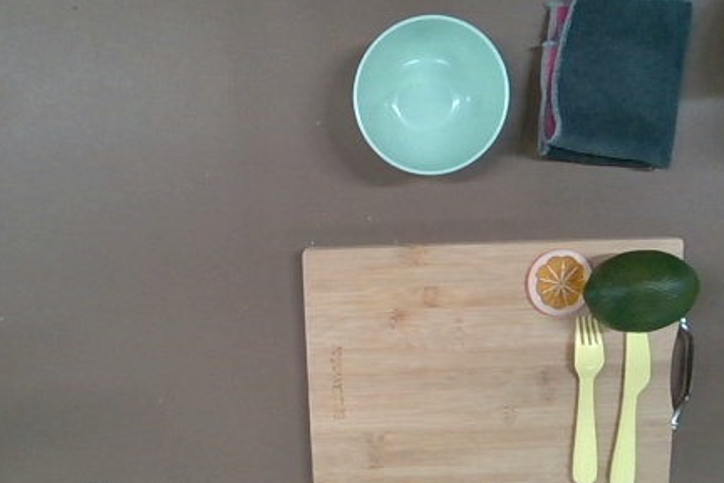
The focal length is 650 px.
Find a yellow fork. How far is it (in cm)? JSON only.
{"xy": [587, 332], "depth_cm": 56.4}
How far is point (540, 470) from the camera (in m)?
0.595
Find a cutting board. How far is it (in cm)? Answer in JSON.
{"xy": [441, 379], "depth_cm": 58.1}
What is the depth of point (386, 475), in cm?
59.9
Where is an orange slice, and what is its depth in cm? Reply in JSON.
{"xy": [557, 275], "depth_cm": 55.8}
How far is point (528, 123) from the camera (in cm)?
55.6
